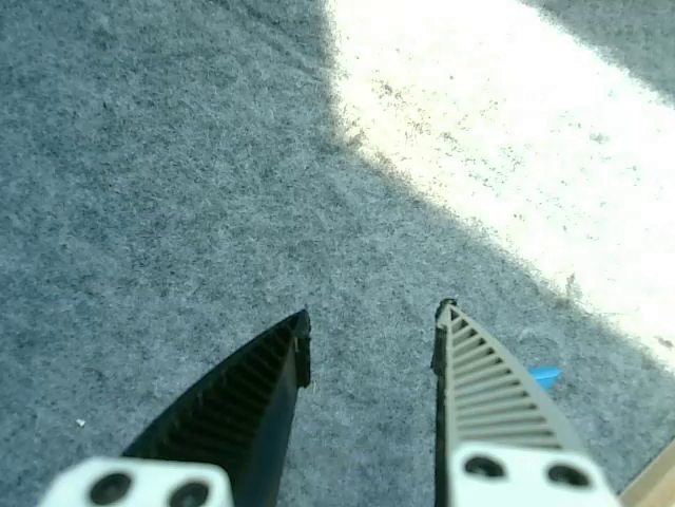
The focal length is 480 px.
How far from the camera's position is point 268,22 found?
0.546ft

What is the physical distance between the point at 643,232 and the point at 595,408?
6.7 centimetres

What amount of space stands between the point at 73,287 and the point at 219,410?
0.094 m

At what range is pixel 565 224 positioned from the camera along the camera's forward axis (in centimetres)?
17.4

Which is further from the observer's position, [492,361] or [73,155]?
[73,155]

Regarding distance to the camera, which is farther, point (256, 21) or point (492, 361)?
point (256, 21)

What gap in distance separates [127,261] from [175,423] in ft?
0.290

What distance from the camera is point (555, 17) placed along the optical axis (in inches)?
6.91

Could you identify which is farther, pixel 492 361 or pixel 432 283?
pixel 432 283

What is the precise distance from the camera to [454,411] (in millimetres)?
91

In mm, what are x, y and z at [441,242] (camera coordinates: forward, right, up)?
(170, 37, 4)

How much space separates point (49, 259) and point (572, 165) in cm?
18.5

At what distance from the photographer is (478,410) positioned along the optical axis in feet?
0.297

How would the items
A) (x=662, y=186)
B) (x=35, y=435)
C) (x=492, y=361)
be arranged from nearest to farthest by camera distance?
(x=492, y=361) < (x=35, y=435) < (x=662, y=186)

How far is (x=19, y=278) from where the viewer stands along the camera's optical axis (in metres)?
0.158

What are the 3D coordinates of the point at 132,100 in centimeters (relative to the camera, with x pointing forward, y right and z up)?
(16.2, -6.9, 5.2)

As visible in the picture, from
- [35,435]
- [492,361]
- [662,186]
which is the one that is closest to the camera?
[492,361]

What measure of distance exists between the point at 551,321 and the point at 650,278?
1.63 inches

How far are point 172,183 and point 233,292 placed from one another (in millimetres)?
42

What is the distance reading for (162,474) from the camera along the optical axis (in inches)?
2.87

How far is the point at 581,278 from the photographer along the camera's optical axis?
0.174 metres

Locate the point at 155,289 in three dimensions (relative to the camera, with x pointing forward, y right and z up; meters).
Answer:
(0.161, -0.061, -0.012)

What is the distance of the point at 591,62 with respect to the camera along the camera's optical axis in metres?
0.176
